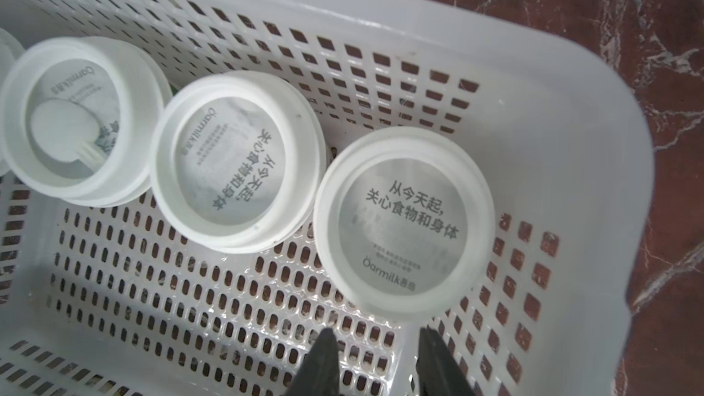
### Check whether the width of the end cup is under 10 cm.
Yep.

